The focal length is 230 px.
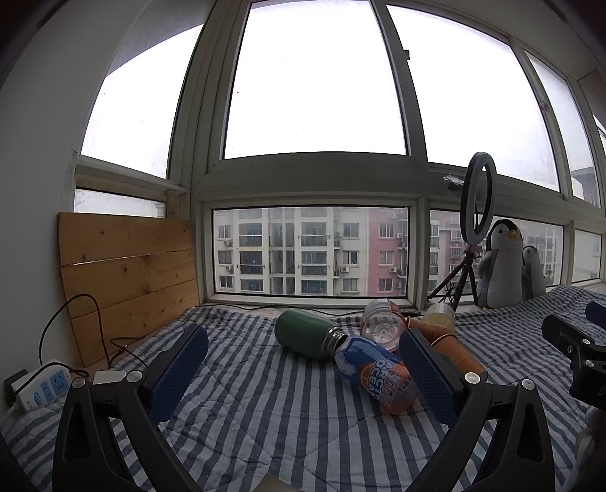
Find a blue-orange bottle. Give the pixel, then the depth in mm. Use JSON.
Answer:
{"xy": [378, 372], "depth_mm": 244}

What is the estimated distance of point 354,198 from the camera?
0.661 metres

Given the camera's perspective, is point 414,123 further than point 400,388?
Yes

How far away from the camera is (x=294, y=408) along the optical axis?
9.57 inches

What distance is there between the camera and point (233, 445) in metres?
0.173

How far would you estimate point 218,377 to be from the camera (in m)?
0.303

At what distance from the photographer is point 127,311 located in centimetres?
38.6

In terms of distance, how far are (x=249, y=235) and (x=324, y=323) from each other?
0.461 meters

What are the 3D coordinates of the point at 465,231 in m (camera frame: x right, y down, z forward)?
(0.394, -0.066, 0.470)

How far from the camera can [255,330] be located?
487 millimetres

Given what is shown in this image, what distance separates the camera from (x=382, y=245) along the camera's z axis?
70.6 cm

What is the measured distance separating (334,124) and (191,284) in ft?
2.209

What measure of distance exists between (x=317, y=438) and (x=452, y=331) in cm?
30.5

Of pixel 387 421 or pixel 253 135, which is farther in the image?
pixel 253 135

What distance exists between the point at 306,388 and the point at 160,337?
1.065 feet

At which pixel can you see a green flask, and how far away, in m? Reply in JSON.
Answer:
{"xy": [305, 337], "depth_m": 0.375}

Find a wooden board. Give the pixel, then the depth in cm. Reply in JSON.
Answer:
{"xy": [128, 280], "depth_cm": 40.2}

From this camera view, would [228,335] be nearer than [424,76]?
Yes

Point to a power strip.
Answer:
(42, 390)

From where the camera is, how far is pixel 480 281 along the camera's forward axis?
59.9 cm

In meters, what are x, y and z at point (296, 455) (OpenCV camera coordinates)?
(-0.008, 0.192, 0.167)
